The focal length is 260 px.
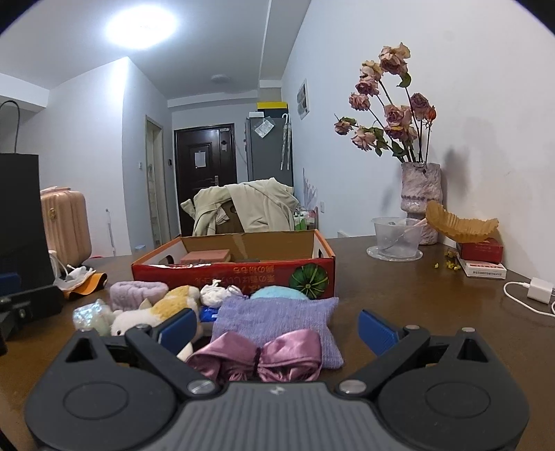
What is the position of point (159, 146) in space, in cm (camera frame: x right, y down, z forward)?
(-197.4, -173.0, 371.1)

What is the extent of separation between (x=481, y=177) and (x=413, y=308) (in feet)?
1.472

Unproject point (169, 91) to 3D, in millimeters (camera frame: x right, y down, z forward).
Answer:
(-1859, -2706, 3479)

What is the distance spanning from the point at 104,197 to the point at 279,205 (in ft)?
7.659

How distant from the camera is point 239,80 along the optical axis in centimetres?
348.5

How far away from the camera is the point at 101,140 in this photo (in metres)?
2.242

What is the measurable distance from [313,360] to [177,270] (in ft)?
0.864

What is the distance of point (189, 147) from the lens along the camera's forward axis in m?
4.390

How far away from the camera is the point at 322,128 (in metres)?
1.772

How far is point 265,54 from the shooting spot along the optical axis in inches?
98.15

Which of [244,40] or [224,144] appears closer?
[244,40]

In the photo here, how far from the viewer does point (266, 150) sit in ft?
9.951

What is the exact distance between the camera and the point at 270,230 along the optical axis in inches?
49.42

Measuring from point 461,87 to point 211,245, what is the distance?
0.802 metres

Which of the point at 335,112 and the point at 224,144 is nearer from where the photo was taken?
the point at 335,112

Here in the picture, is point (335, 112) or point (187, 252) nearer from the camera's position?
point (187, 252)

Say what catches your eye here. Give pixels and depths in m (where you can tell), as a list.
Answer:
- clear plastic bowl [395,239]
- pink satin bow [252,354]: 0.211 m
- light blue puff [277,293]
- white charger [539,289]
- open red cardboard box [236,273]: 0.372 m

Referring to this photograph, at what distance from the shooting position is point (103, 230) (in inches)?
98.54
